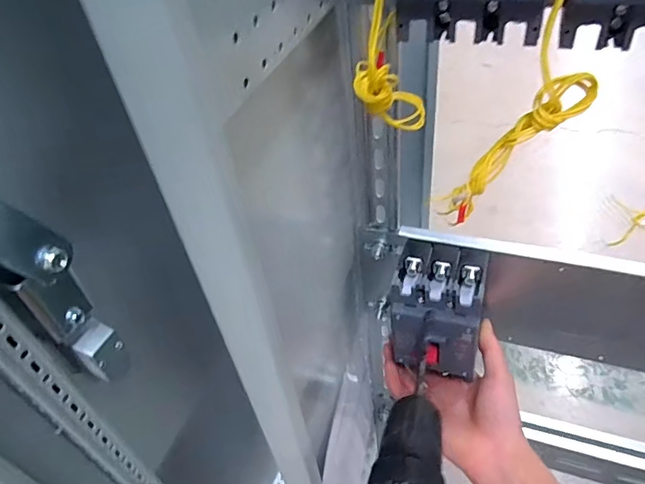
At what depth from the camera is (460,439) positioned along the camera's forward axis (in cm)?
42.0

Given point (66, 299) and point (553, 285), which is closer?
point (66, 299)

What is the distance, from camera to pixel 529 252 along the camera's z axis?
413 mm

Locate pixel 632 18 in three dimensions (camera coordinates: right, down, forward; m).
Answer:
(0.147, -0.106, 0.226)

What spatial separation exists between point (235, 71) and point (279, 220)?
20.8 cm

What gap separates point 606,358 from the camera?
0.465 m

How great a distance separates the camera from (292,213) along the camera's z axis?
1.395 feet

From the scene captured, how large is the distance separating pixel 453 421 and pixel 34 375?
1.106 feet

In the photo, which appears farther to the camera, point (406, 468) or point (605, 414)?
point (605, 414)

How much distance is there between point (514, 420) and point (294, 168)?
0.944 feet

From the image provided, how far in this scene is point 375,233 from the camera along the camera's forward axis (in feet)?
1.515

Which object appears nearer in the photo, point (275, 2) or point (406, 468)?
point (275, 2)

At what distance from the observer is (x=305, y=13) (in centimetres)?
27.2

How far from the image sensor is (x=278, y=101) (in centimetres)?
35.9

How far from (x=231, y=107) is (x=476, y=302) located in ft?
0.886

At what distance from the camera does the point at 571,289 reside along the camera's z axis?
477mm

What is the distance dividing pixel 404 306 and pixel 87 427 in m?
0.257

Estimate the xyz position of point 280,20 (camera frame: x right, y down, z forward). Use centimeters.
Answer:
(-2.1, -11.2, 24.5)

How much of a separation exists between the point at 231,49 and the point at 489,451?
37.2cm

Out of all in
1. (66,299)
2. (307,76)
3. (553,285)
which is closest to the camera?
(66,299)

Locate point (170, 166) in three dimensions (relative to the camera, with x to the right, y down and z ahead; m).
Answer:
(-0.061, -0.030, 0.195)

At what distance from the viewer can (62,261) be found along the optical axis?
9.44 inches

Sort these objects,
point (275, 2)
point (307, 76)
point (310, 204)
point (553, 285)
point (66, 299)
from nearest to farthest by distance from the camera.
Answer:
point (275, 2)
point (66, 299)
point (307, 76)
point (310, 204)
point (553, 285)
